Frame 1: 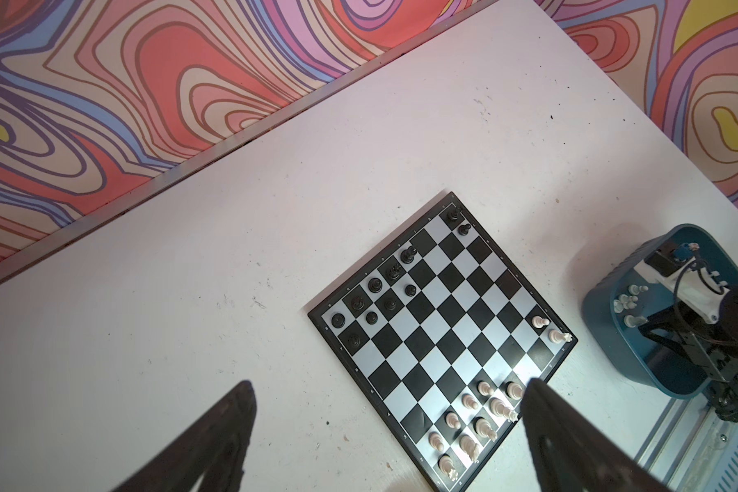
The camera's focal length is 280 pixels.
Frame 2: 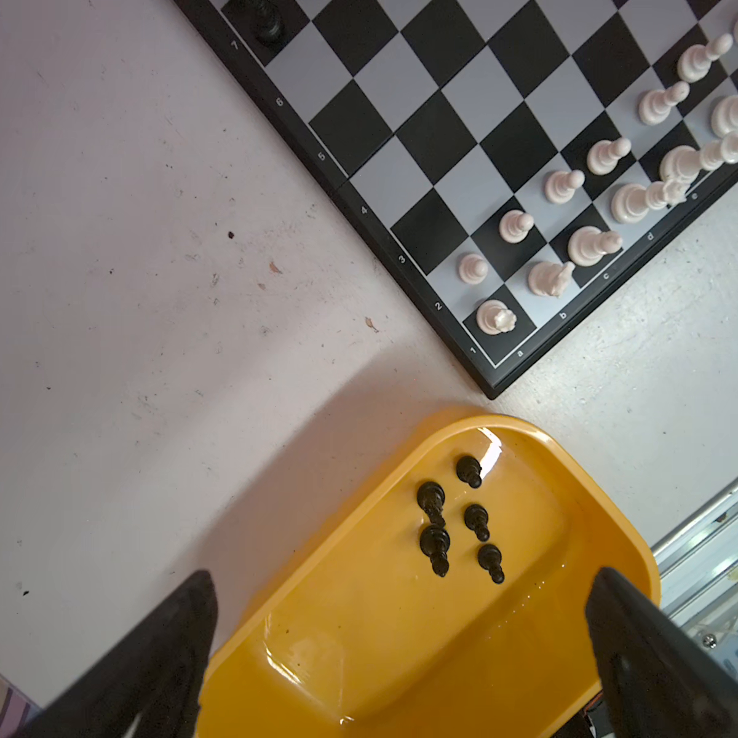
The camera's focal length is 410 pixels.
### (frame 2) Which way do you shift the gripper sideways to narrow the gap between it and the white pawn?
right

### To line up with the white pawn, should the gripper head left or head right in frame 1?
right

